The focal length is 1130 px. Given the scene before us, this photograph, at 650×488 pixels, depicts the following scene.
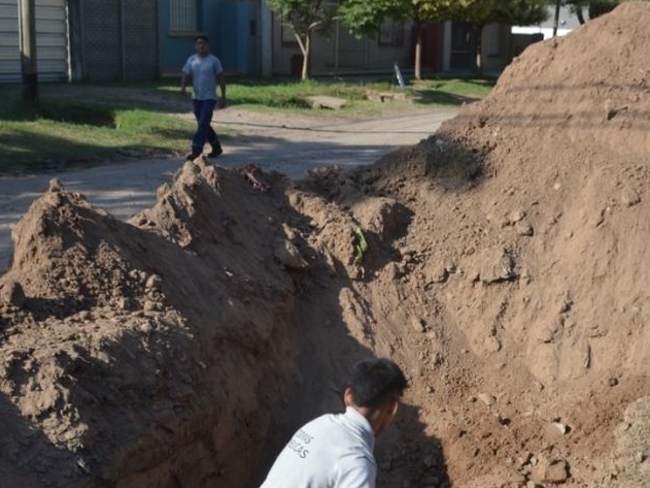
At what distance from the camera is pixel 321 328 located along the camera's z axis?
825cm

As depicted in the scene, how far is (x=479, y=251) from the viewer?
893 centimetres

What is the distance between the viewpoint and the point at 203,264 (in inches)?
298

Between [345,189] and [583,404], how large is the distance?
281 centimetres

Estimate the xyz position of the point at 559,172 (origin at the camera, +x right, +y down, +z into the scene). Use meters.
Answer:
(1.98, -0.60, 9.43)

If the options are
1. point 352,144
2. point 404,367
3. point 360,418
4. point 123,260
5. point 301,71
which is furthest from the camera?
point 301,71

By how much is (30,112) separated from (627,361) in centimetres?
1336

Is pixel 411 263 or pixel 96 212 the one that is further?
pixel 411 263

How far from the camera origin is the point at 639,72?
10030 mm

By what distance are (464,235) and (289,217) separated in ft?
4.66

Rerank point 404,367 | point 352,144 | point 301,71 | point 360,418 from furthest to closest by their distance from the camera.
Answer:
point 301,71
point 352,144
point 404,367
point 360,418

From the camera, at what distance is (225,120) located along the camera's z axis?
21.6 metres

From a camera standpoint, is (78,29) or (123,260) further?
(78,29)

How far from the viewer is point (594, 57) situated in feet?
33.8

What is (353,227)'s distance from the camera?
8796mm

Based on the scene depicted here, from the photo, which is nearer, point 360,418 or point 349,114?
point 360,418

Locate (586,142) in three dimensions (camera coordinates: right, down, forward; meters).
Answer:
(2.25, -0.87, 9.61)

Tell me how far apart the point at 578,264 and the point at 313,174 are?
7.57ft

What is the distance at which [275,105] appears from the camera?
2417 cm

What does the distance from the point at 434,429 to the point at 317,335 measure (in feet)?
3.72

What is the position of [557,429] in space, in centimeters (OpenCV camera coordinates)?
(158, 125, 747)

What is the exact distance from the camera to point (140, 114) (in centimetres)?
1998

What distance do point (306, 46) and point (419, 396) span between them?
22028mm
